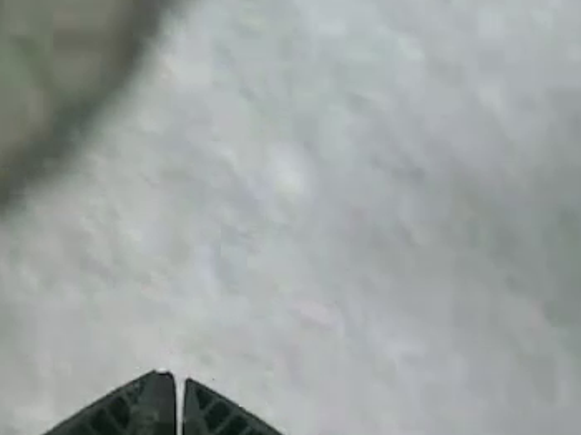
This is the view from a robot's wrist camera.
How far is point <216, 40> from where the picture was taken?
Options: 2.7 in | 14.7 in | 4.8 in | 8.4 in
8.4 in

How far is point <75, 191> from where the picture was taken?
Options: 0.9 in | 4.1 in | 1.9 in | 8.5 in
8.5 in

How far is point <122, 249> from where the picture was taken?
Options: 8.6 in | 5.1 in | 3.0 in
8.6 in

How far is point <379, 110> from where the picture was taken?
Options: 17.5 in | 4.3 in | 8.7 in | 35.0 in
8.7 in

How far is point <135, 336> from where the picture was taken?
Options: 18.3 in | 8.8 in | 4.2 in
8.8 in

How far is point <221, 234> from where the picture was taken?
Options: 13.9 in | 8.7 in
8.7 in

